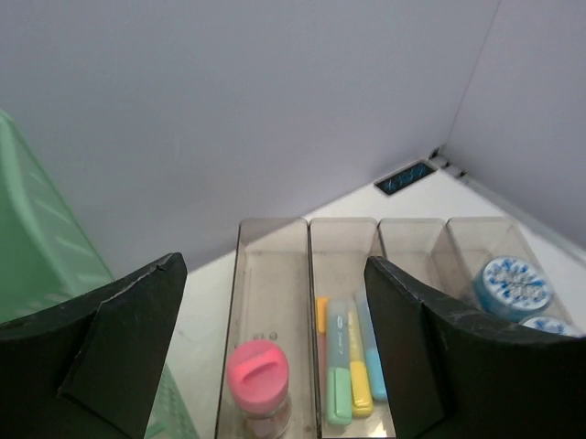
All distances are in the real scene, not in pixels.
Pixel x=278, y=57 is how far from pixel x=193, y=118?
3.8 in.
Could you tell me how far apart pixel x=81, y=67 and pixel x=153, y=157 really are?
3.7 in.
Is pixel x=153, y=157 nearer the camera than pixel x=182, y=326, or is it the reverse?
Pixel x=153, y=157.
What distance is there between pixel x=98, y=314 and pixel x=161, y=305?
1.6 in.
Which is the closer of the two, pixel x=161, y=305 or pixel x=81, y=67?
Pixel x=161, y=305.
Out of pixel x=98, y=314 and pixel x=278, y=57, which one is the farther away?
Pixel x=278, y=57.
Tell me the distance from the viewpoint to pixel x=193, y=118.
12.5 in.
